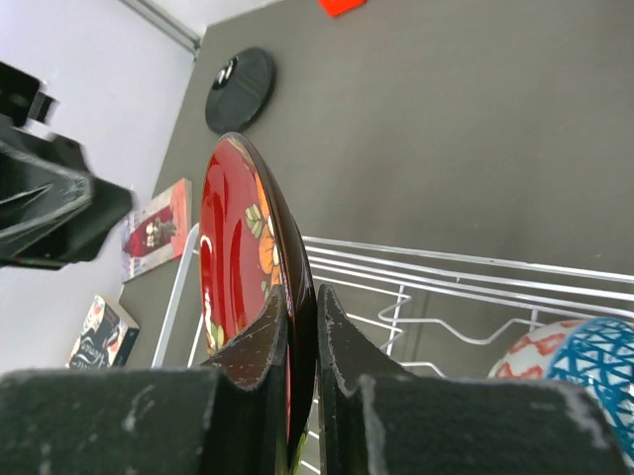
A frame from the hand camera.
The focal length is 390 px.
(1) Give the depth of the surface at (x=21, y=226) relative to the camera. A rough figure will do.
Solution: About 21 centimeters from the camera.
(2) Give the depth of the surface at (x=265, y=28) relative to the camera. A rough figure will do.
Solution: About 64 centimeters from the camera.
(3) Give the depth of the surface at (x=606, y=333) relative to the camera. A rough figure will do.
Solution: About 23 centimeters from the camera.
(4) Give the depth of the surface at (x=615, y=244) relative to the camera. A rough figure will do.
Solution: About 29 centimeters from the camera.
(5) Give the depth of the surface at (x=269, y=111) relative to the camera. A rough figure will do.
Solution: About 57 centimeters from the camera.
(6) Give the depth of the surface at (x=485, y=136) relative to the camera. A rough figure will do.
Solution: About 37 centimeters from the camera.
